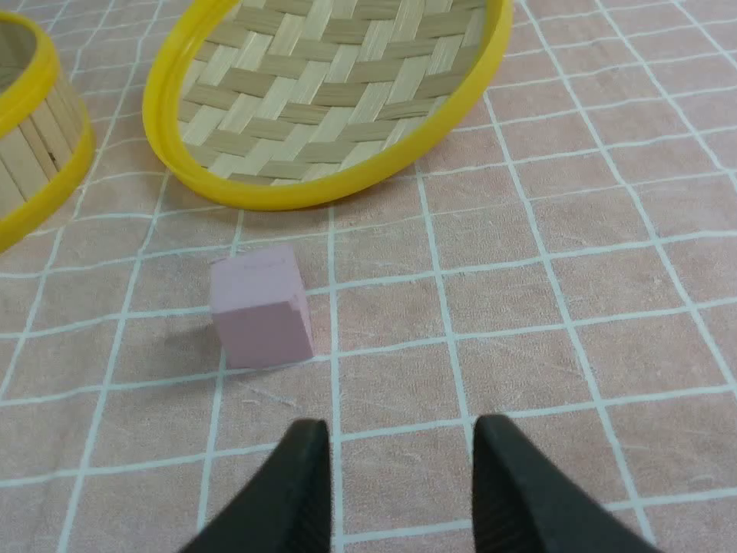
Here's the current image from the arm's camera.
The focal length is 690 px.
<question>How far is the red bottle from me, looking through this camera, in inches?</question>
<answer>I can't answer that: there isn't a red bottle in the photo.</answer>
<question>Now find how far the spot at (728, 516) is from the pink cube at (259, 306). Measure in inches.</question>
<answer>7 in.</answer>
